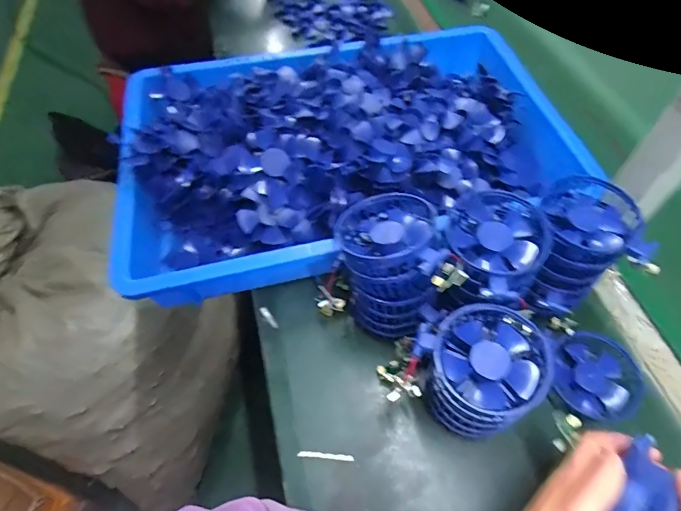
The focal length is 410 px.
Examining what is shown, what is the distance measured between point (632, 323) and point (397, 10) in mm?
685

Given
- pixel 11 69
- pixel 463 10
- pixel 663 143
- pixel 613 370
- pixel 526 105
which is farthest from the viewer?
pixel 11 69

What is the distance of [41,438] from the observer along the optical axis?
0.77m

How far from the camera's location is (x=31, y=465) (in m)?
0.77

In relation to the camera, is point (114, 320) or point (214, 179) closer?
point (214, 179)

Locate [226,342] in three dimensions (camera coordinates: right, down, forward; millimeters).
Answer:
(-243, 186, 894)

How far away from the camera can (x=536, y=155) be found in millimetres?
517

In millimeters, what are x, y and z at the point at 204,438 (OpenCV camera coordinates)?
(-293, 399, 910)

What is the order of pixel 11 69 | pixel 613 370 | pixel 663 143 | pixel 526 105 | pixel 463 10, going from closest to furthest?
pixel 663 143 < pixel 613 370 < pixel 526 105 < pixel 463 10 < pixel 11 69

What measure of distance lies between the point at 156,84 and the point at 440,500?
0.62 m

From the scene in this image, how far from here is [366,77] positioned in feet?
1.77

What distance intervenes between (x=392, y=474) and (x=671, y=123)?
0.41 meters

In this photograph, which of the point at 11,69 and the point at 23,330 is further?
the point at 11,69

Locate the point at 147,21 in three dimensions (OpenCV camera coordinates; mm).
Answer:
(-349, -425, 767)

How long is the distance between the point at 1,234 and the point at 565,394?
117.3 cm

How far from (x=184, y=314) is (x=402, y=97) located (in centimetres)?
61.4

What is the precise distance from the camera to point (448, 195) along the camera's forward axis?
1.666ft

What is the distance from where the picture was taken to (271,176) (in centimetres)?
45.4

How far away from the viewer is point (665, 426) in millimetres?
365

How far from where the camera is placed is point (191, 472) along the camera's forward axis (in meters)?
0.90

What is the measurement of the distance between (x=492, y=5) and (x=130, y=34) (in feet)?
2.89

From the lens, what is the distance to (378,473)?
394 mm

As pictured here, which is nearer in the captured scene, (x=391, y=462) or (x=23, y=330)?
(x=391, y=462)
